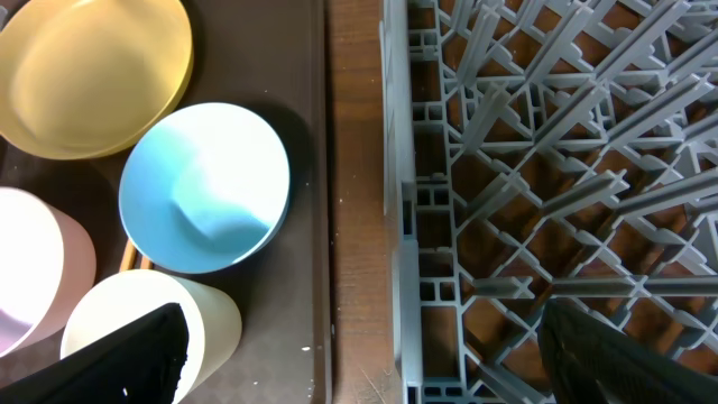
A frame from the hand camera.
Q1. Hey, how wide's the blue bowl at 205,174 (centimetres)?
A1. About 11.5 centimetres

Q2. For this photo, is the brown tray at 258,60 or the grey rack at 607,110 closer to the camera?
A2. The grey rack

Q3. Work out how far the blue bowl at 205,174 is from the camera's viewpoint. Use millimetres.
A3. About 287 millimetres

